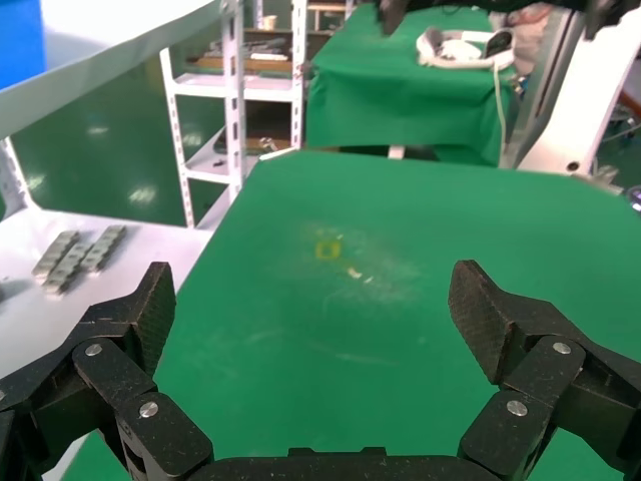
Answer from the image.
Tell me the distance from the viewpoint to pixel column 162, row 235. Report lengths in inches. Format: JSON Answer: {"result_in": 30}
Tell me how far it is between pixel column 32, row 417 and pixel column 196, row 215. Report lengths in inches. Format: JSON Answer: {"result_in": 76}
Okay, pixel column 196, row 215 versus pixel column 32, row 417: which one's closer to the camera? Format: JSON Answer: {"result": "pixel column 32, row 417"}
Guess how far pixel column 542, row 161 is from the lens. Report lengths in inches. Format: JSON Answer: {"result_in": 71}
Give me the depth of pixel column 549, row 202. Report lengths in inches. Format: JSON Answer: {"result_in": 27}
